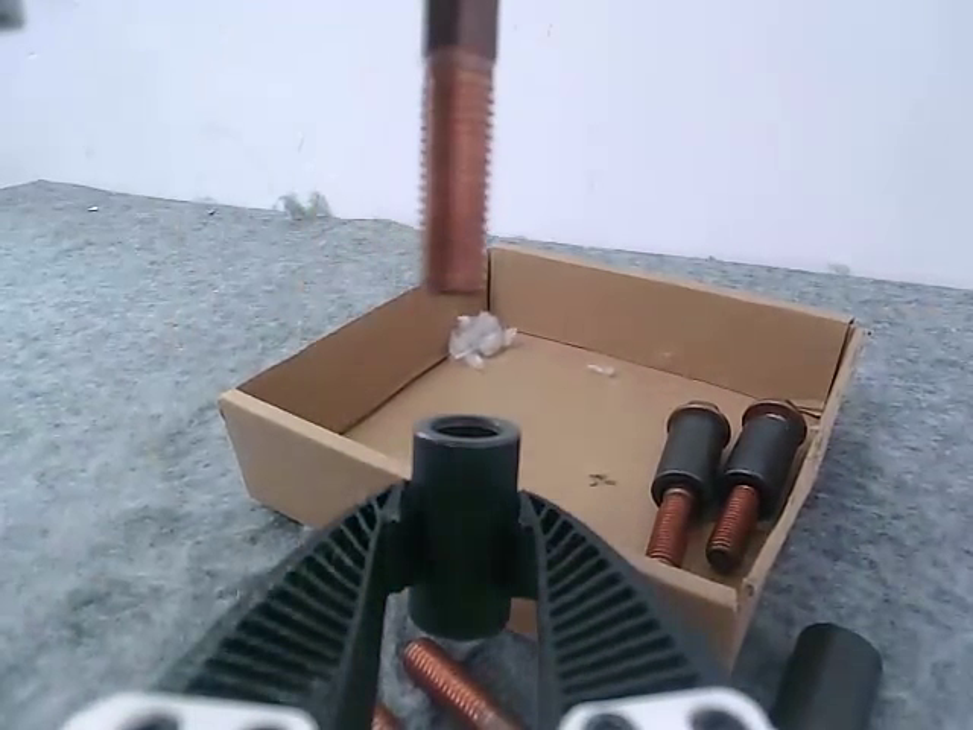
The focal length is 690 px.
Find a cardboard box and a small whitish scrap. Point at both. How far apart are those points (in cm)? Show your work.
Cardboard box: pixel (393, 361), depth ~ 28.4 cm
Small whitish scrap: pixel (478, 338), depth ~ 31.6 cm
Offset in the image plane ~ 3.7 cm
Depth offset = 31.6 - 28.4 = 3.2 cm
Straight-line distance = sqrt(offset in the image plane**2 + depth offset**2) = sqrt(3.7**2 + 3.2**2) = 4.9 cm
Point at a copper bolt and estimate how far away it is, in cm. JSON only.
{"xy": [437, 676], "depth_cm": 16.9}
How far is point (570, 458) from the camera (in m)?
0.253
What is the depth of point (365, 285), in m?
0.400
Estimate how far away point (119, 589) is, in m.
0.211
